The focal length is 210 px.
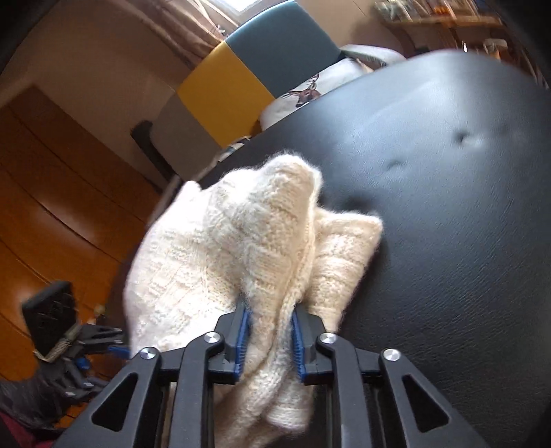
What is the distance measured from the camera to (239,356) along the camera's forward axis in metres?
0.075

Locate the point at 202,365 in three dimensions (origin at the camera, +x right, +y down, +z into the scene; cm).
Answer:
(-2.4, 4.4, 6.2)

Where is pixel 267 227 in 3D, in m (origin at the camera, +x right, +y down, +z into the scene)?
(-0.002, -0.006, 0.111)

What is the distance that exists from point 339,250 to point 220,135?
1052mm

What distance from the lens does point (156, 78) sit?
82.4 centimetres

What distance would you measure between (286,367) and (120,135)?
1675 mm

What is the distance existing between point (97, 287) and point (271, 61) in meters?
1.642

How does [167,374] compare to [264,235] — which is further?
[264,235]

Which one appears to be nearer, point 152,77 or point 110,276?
point 152,77

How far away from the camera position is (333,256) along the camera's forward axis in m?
0.127

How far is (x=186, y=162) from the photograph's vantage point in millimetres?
1183

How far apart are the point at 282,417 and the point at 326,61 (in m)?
1.064

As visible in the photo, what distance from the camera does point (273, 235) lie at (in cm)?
11.0

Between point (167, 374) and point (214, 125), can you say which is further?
point (214, 125)

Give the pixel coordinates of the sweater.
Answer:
(241, 241)

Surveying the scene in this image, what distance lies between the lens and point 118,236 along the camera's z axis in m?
1.313

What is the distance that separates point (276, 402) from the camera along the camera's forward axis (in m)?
0.092

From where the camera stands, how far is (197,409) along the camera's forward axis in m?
0.044
